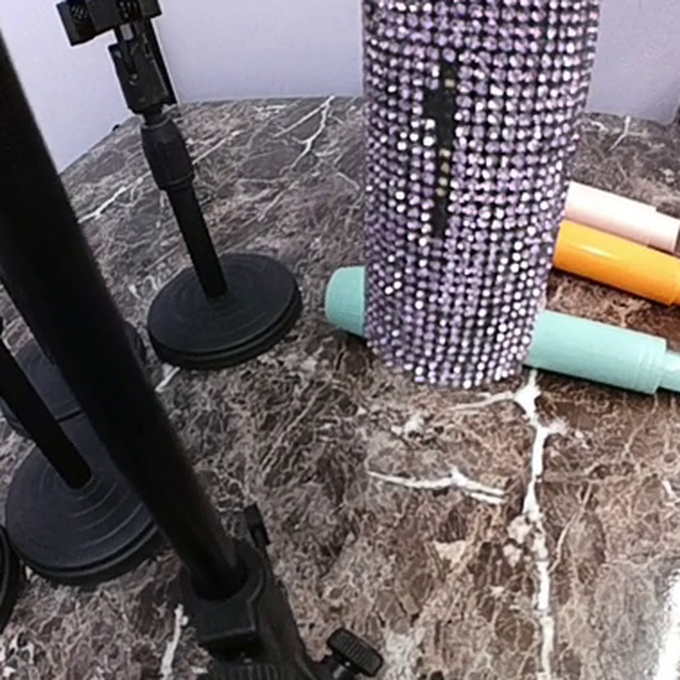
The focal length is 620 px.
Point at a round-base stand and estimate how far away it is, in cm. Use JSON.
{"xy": [201, 332], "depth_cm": 39.5}
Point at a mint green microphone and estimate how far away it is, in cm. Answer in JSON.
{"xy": [580, 348], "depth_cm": 30.4}
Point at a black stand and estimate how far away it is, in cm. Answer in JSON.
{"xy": [228, 305], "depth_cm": 40.4}
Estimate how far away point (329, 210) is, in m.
0.50
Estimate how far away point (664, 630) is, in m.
0.22
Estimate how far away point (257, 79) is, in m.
0.79
